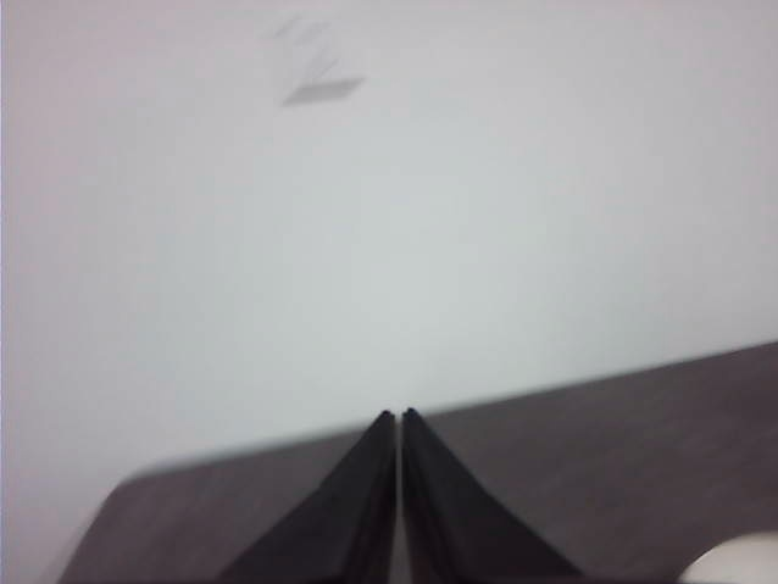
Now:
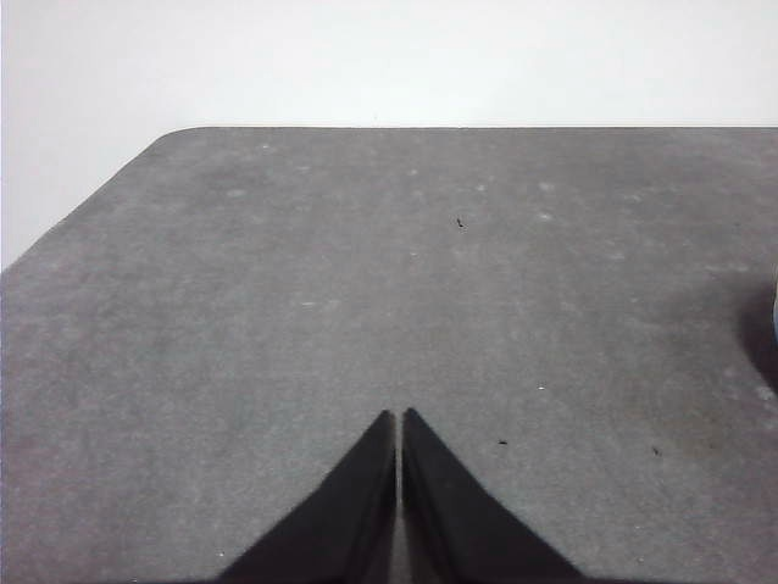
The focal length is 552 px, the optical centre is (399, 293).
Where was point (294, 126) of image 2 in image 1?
[221, 461]
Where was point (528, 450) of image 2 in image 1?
out of view
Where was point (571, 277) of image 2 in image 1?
out of view
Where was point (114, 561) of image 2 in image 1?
out of view
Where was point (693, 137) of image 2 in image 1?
[570, 401]
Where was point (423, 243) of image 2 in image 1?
out of view
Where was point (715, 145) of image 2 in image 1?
[589, 409]
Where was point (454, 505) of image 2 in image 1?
on the gripper
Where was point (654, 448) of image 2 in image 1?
out of view
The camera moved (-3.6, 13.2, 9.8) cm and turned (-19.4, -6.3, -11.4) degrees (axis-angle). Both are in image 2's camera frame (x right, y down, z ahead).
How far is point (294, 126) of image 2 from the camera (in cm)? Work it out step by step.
In image 1: (221, 461)
Lens distortion: small
Without the rotation = (221, 461) rotated by (19.4, 6.3, 11.4) degrees = (281, 238)
Shift in y = 238 - 126 = 112 px
Pixels from centre = 238 - 293 = -55 px
Depth = (focal length · move down - pixels from centre · move ahead) / shift = (552 · 13.2 - (-55) · 9.8) / 112 = (7286.4 - (-539)) / 112 = 7825.4 / 112 = 69.9 cm
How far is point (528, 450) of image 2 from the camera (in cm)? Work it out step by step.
In image 1: out of view, so can't triangulate
Depth ≈ 26.6 cm
